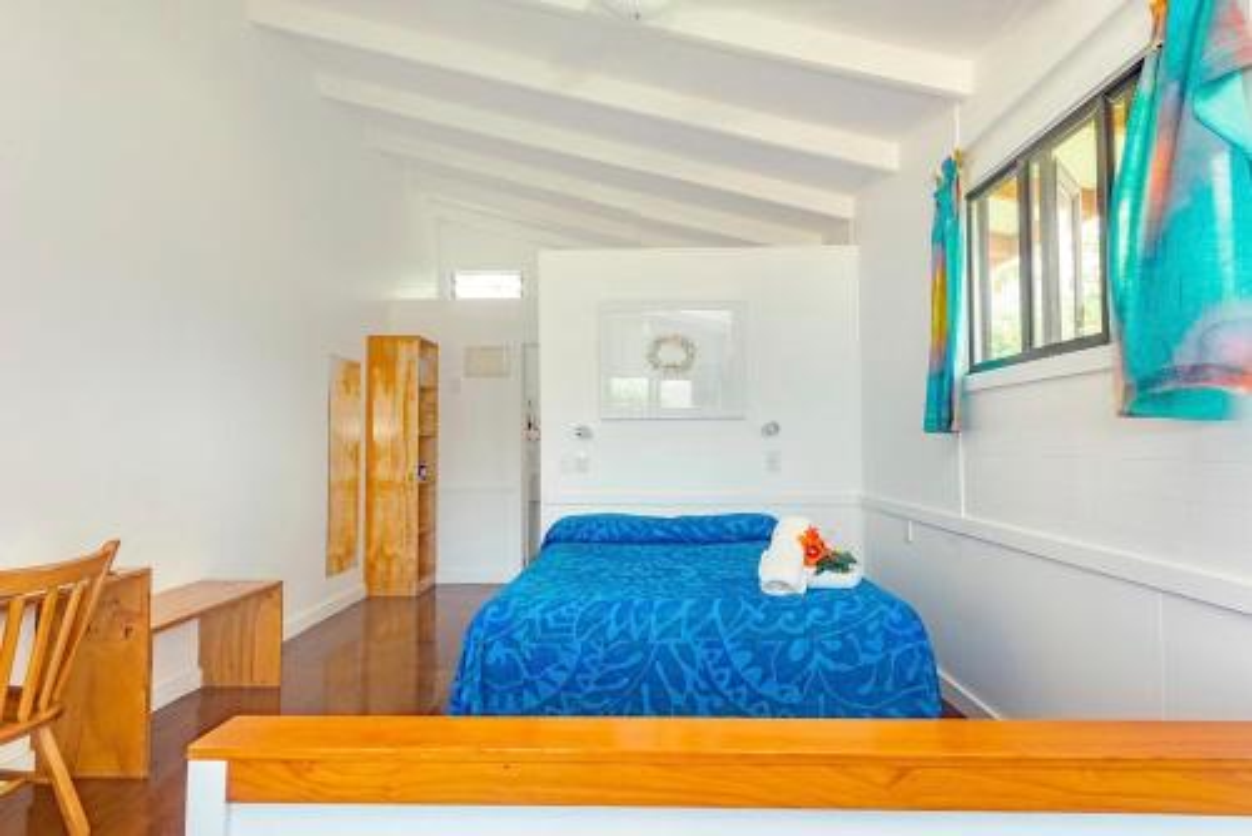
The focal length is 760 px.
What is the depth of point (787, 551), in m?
2.361
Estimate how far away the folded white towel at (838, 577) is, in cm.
241.8
